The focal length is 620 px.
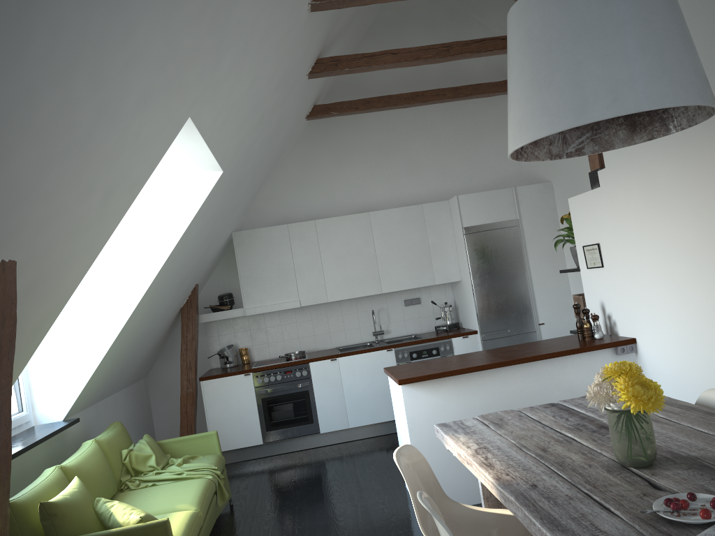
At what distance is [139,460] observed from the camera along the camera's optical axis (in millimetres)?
4483

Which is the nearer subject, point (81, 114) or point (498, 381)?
point (81, 114)

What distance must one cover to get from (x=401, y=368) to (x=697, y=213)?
2.24 meters

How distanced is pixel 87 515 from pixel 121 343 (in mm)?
1852

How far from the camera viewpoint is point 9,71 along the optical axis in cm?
167

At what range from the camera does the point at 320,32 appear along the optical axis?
16.5ft

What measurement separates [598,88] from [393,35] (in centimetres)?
591

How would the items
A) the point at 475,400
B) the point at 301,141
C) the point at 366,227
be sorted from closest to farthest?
the point at 475,400
the point at 366,227
the point at 301,141

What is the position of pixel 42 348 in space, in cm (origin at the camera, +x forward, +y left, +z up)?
(448, 228, -58)

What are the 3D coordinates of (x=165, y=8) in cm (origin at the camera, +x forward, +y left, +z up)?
(229, 71, 96)

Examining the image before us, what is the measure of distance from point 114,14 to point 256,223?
5.15 m

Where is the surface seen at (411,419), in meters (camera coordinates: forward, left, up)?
(4.15, -0.36, -1.01)

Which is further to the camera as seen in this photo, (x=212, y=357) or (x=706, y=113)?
(x=212, y=357)

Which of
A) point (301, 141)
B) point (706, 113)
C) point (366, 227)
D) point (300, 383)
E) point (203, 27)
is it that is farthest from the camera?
point (301, 141)

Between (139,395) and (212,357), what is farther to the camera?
(212,357)

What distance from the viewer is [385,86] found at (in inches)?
289

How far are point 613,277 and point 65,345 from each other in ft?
13.1

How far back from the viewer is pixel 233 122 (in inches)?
162

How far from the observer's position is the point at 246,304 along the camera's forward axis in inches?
260

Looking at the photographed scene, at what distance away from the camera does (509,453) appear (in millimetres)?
2570

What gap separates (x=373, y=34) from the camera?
735 cm

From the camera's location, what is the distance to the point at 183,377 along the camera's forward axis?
20.9ft

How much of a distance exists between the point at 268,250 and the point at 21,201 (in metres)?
4.54
